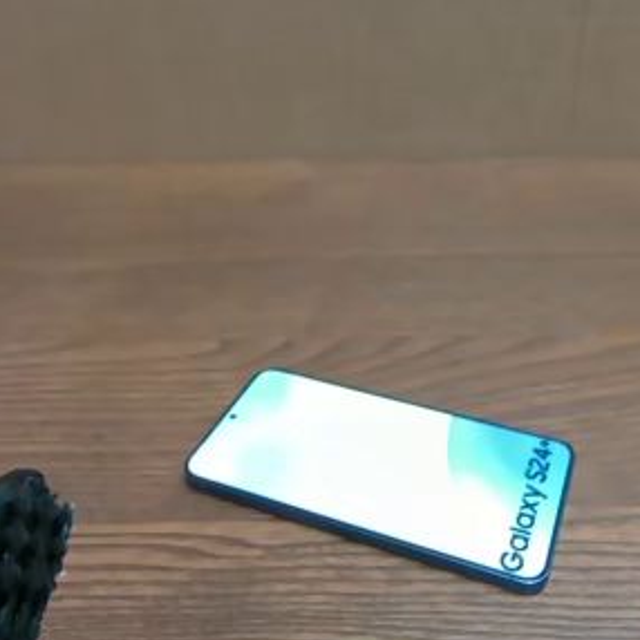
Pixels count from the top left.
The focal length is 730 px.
<question>What does the phone seen at (439, 486) measure lengthwise?</question>
<answer>156 millimeters</answer>
